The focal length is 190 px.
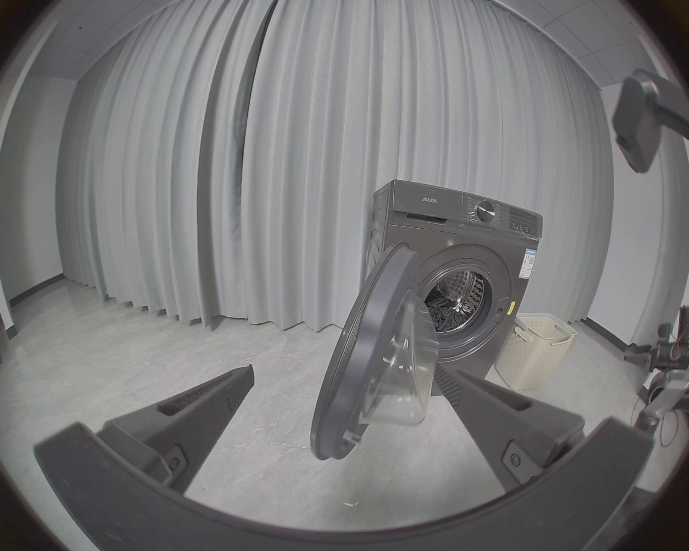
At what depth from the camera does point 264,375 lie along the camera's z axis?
82.8cm

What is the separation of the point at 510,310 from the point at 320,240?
93.1 centimetres

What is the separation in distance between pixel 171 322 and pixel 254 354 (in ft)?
2.385

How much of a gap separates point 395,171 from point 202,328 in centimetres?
148.8

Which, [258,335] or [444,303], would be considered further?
[258,335]

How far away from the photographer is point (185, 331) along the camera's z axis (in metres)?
0.992

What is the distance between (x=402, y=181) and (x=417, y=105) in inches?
31.73

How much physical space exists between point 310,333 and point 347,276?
0.438 m

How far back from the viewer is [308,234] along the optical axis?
1042 mm

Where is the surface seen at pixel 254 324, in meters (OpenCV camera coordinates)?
(-0.595, 0.328, 1.194)

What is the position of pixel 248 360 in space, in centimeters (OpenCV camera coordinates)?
(-49.6, 44.4, 89.6)

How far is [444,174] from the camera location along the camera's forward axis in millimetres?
926

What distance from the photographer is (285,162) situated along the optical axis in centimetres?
88.0

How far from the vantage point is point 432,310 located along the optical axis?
0.817 meters

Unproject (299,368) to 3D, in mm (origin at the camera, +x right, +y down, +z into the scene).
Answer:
(-224, 467, 904)

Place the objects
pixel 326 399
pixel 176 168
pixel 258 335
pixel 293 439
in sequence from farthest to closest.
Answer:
1. pixel 258 335
2. pixel 176 168
3. pixel 293 439
4. pixel 326 399

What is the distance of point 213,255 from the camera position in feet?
3.314

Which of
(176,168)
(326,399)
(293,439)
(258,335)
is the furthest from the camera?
(258,335)

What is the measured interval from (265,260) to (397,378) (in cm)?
102.4

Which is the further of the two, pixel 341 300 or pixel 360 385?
pixel 341 300

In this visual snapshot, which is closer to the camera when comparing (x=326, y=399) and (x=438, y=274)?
(x=326, y=399)

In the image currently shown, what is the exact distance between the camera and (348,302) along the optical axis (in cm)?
116.1

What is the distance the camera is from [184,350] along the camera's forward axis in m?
0.853
